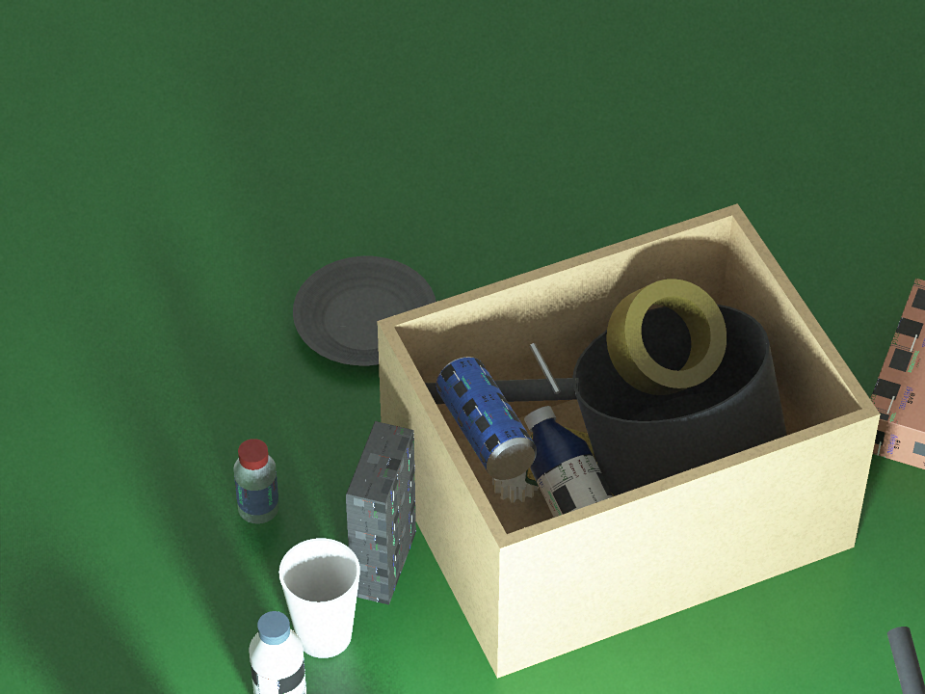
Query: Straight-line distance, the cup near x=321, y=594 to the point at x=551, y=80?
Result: Around 2.6 ft
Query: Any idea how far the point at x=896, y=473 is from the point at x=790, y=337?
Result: Around 0.7 ft
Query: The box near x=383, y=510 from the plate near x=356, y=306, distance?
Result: Around 1.4 ft
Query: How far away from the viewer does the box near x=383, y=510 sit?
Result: Around 8.4 ft
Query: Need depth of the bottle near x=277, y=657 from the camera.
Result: Around 8.2 ft
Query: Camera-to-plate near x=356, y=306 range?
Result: Around 9.6 ft
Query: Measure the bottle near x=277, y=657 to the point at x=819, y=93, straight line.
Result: Around 3.5 ft
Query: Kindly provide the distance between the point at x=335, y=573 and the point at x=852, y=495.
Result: Around 1.7 ft
